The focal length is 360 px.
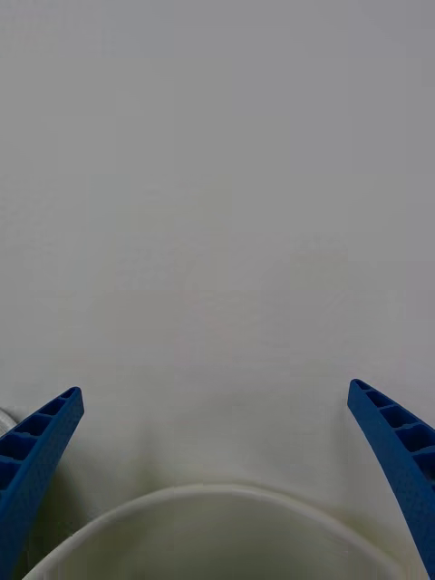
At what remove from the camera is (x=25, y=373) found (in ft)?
0.76

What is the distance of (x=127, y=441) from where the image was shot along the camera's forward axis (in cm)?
22.4

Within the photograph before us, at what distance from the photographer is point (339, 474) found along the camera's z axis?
19.5 cm

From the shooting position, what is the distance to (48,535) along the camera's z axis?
0.24 metres

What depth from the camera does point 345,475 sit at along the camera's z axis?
0.20 m

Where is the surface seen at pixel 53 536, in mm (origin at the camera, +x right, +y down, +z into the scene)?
(-111, 168, 240)

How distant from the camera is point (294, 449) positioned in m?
0.20

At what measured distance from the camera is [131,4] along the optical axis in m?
0.22

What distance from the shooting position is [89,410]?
0.23 metres

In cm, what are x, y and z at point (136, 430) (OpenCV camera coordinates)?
(-5.0, 8.7, 22.2)

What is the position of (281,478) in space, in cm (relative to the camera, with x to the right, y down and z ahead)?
(3.5, 10.0, 18.9)

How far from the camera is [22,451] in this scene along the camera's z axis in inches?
4.50
